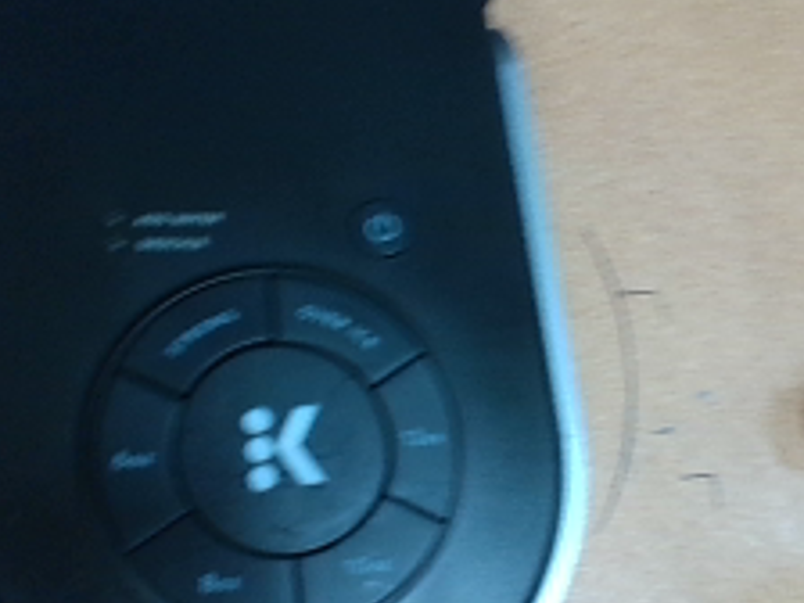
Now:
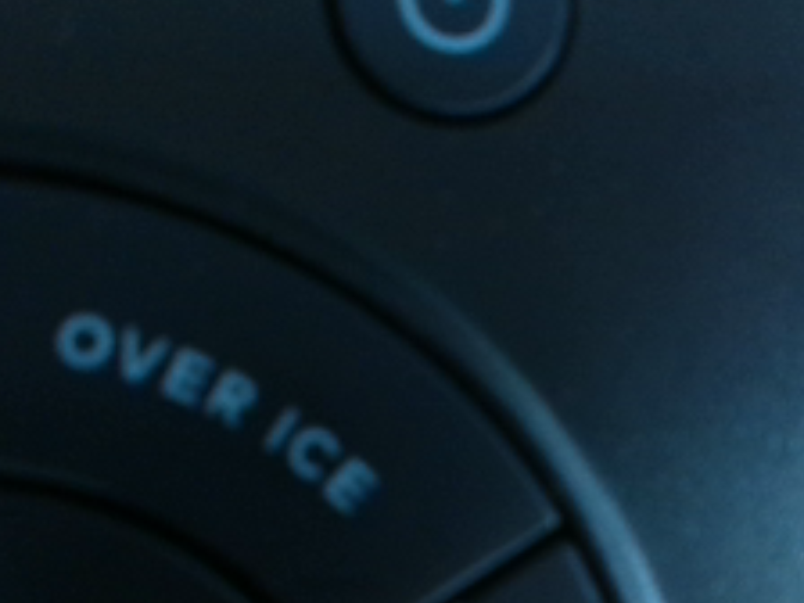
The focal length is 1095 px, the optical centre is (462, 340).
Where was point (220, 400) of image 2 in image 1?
[338, 325]
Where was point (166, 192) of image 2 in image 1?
[321, 277]
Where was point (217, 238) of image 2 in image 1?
[334, 287]
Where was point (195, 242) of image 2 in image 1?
[329, 288]
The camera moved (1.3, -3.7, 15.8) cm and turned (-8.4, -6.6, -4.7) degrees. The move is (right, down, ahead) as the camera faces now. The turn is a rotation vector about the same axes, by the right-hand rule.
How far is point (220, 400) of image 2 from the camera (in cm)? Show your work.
Match in image 1: (338, 325)
Lens distortion: small
Without the rotation = (338, 325) rotated by (8.4, 6.6, 4.7) degrees = (472, 159)
Shift in x = 472 - 220 = 252 px
Pixels from centre = 472 - 462 = 10 px
Depth = (focal length × move right - pixels from centre × move ahead) / shift = (1095 × 1.3 - 10 × 15.8) / 252 = (1423.5 - 158) / 252 = 1265.5 / 252 = 5.0 cm
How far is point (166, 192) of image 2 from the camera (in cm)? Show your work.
Match in image 1: (321, 277)
Lens distortion: small
Without the rotation = (321, 277) rotated by (8.4, 6.6, 4.7) degrees = (459, 108)
Shift in x = 459 - 166 = 293 px
Pixels from centre = 459 - 462 = -3 px
Depth = (focal length × move right - pixels from centre × move ahead) / shift = (1095 × 1.3 - (-3) × 15.8) / 293 = (1423.5 - (-47.4)) / 293 = 1470.9 / 293 = 5.0 cm
